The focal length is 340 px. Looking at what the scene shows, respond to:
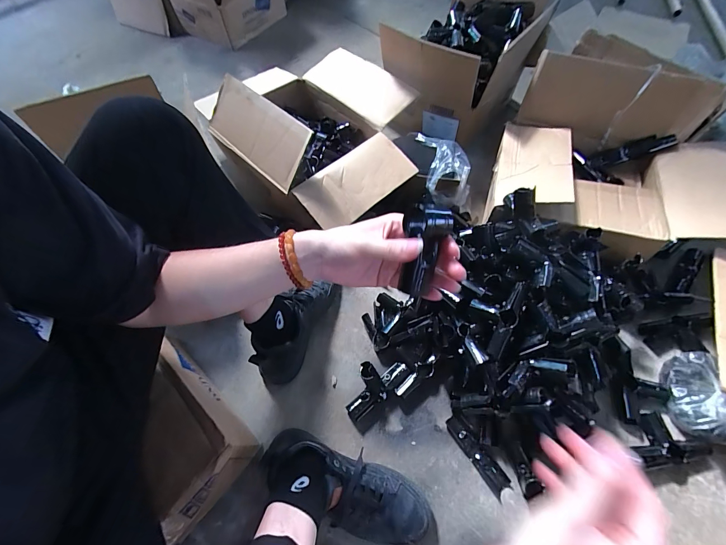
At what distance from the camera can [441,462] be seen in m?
0.568

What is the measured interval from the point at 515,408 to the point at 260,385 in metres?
0.449

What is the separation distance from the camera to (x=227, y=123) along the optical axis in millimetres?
800

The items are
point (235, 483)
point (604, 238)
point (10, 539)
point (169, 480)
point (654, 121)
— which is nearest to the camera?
point (10, 539)

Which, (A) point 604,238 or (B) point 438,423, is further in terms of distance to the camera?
(A) point 604,238

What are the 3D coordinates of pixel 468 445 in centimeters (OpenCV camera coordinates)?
(18.3, 29.9, 58.0)

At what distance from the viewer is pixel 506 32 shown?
2.764 feet

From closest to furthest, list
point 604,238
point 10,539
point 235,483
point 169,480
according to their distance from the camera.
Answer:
1. point 10,539
2. point 169,480
3. point 235,483
4. point 604,238

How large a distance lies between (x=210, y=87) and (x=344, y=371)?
4.104 feet

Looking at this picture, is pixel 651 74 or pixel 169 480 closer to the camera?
pixel 169 480

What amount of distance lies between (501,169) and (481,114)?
0.820ft

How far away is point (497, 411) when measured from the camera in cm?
53.1

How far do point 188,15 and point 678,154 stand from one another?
1.817 metres

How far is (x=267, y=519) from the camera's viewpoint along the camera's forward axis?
1.348ft

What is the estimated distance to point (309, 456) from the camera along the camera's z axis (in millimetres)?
485

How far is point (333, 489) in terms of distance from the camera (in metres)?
0.462

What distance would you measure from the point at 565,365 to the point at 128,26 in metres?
2.256

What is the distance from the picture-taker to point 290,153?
0.702 m

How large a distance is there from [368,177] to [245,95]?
343 millimetres

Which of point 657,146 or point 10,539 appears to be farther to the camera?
point 657,146

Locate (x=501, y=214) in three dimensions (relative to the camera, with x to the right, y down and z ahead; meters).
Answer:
(0.277, -0.115, 0.669)

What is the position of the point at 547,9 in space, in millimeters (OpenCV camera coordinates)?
(449, -639, 816)

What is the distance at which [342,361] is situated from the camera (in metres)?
0.657
